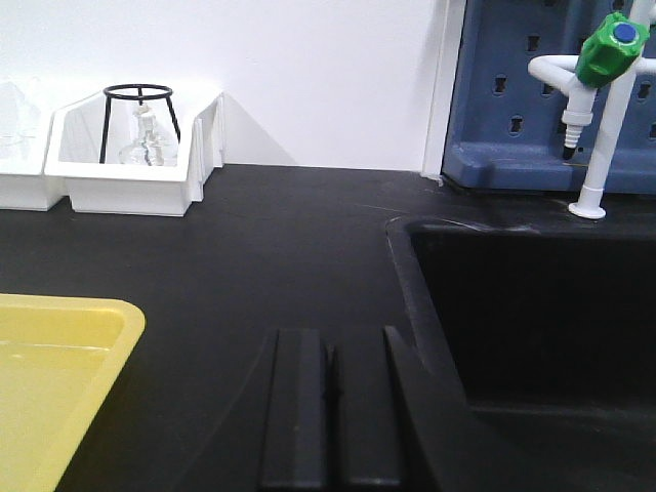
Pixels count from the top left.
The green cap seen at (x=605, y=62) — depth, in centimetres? Somewhere near 41.0 cm.
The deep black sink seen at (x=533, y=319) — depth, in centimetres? Somewhere near 65.6 cm.
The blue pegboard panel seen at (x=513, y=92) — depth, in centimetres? Somewhere near 73.1 cm.
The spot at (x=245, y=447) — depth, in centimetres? Somewhere near 7.7 cm.
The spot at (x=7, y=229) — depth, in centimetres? Somewhere near 56.1 cm.
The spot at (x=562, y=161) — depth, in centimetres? Somewhere near 71.5 cm.
